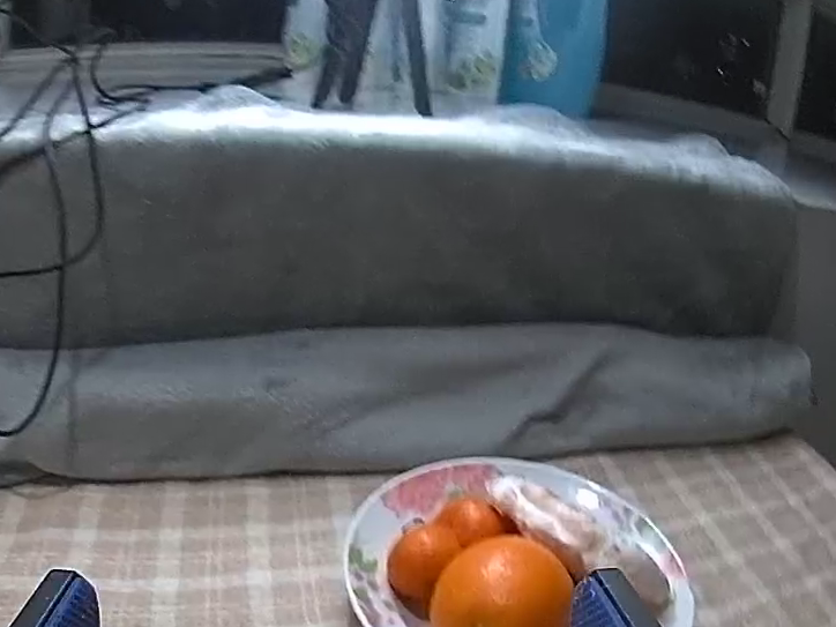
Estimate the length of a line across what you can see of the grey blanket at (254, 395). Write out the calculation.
Physical span ≈ 8.2 cm
Edges: (253, 337), (256, 472)
Apparent span = sqrt((256 - 253)^2 + (472 - 337)^2) = 135 px
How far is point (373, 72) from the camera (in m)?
0.618
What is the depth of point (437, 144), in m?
0.418
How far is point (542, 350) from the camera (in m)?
0.467
